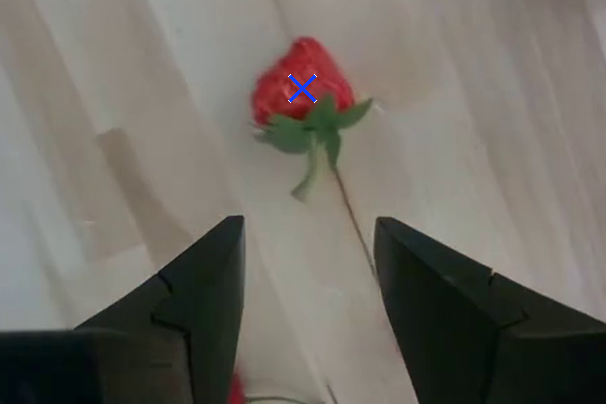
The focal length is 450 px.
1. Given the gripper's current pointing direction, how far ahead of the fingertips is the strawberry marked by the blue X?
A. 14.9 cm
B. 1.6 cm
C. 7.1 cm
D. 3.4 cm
D
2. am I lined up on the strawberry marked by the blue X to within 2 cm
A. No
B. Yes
A
